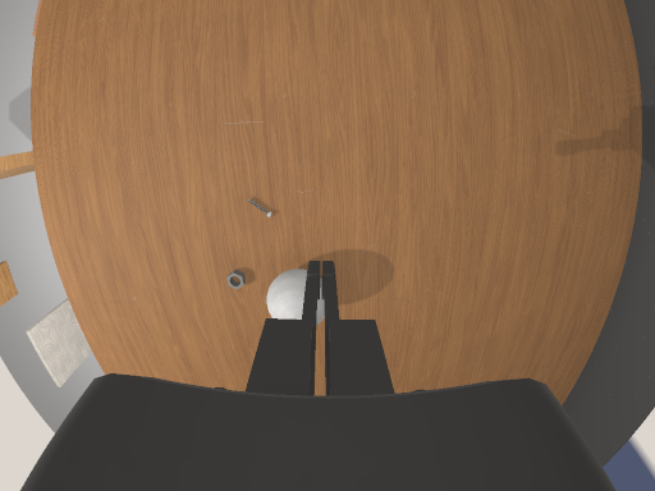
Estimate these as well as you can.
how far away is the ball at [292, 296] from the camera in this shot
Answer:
Approx. 26.6 cm.
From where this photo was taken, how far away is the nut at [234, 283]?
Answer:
Approx. 32.4 cm.
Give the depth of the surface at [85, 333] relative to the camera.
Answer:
Approx. 37.0 cm.
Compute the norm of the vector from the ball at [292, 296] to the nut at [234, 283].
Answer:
Approx. 9.6 cm.
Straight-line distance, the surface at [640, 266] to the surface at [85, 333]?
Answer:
Approx. 100.4 cm.
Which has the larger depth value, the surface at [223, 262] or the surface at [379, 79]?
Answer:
The surface at [223, 262].
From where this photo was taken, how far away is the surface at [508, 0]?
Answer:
Approx. 20.5 cm.
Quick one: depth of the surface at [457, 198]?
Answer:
Approx. 29.3 cm.
